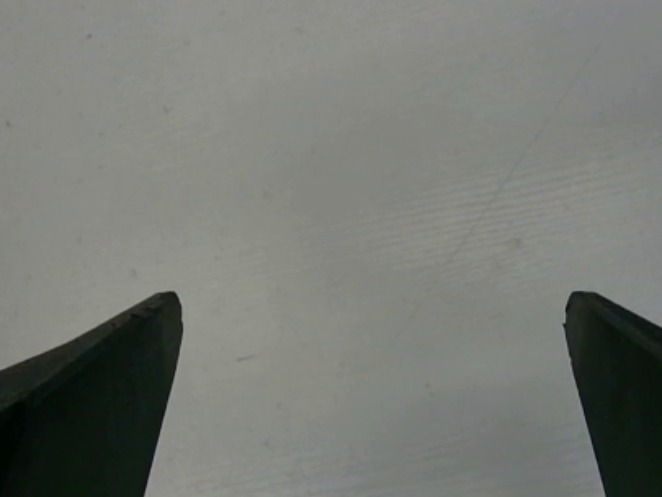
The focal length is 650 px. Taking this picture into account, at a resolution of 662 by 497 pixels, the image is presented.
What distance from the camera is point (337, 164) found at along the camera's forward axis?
33.6 cm

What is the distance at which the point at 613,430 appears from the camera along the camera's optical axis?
119 mm

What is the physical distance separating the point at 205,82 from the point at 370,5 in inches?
3.99

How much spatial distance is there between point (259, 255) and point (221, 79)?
102 millimetres

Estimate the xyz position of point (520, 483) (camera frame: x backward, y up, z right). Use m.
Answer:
(-0.297, -0.109, 0.088)

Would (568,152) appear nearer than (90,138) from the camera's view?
Yes

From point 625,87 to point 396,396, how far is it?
0.613ft

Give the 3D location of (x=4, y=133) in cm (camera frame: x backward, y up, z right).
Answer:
(-39.8, 7.0, -19.6)

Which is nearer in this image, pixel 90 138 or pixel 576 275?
pixel 576 275

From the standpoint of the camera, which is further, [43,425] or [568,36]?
[568,36]

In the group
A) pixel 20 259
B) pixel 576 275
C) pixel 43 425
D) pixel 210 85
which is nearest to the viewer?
pixel 43 425

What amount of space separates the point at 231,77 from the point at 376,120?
0.088 metres

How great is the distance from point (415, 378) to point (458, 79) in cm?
15.1

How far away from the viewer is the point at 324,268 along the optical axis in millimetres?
333

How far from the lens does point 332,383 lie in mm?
326

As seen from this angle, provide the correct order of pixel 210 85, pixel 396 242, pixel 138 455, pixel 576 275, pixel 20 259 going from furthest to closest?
pixel 20 259 → pixel 210 85 → pixel 396 242 → pixel 576 275 → pixel 138 455

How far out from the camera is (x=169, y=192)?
1.189ft

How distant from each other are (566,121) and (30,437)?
27.8cm

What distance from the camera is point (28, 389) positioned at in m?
0.094

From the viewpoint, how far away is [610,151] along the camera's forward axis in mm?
296

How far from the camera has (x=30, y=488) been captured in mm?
90

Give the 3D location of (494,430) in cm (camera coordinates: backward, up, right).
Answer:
(-30.2, -8.6, 7.7)

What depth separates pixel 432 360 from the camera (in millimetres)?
313
